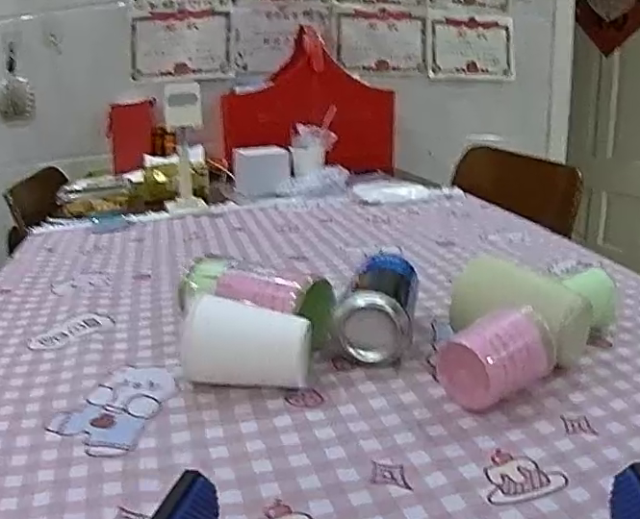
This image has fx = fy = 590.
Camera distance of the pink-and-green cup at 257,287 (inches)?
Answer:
19.4
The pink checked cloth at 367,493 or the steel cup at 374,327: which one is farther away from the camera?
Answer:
steel cup
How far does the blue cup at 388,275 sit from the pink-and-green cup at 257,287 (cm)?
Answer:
11.1
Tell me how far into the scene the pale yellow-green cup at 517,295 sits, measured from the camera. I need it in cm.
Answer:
43.2
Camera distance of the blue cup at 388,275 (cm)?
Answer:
50.1
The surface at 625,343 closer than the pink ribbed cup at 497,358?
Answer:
No
